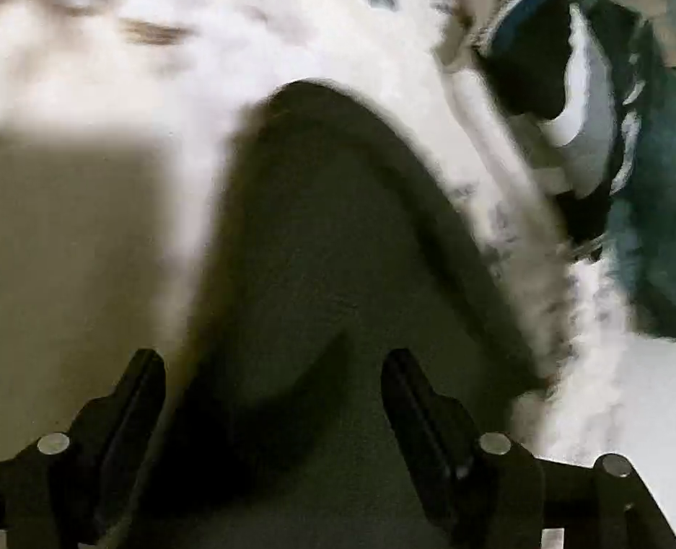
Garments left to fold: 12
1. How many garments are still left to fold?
There are 12 garments left to fold.
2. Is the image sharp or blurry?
It's blurry, with soft edges across much of the frame.
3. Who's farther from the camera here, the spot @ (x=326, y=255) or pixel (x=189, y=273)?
spot @ (x=326, y=255)
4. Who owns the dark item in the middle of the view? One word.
Unknown
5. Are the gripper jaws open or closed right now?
The gripper is open, with a clear gap between its two fingers.
